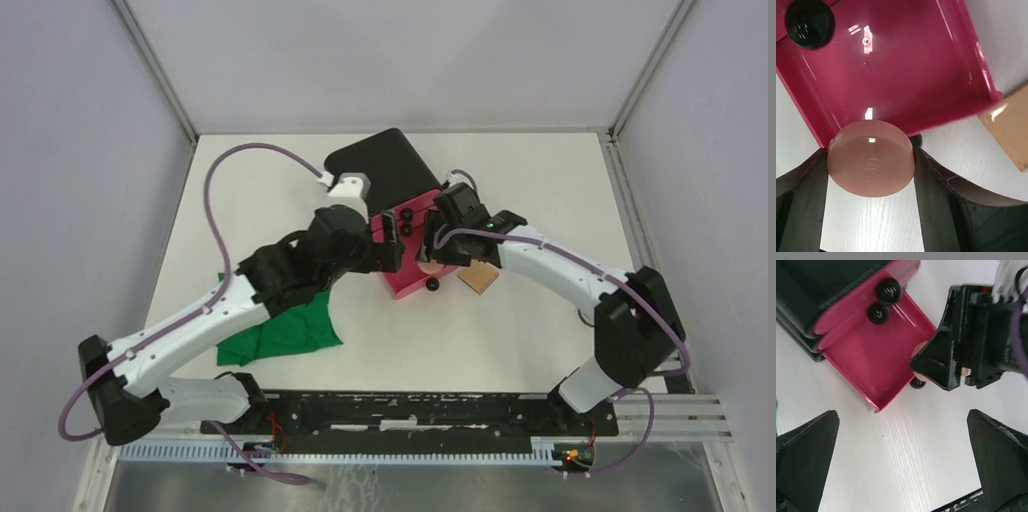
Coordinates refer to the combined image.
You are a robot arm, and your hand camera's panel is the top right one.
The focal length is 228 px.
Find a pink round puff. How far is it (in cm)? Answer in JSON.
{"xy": [871, 157], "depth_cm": 13.4}
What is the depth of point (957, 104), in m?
0.21
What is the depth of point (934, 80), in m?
0.21
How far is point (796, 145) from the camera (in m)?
0.30
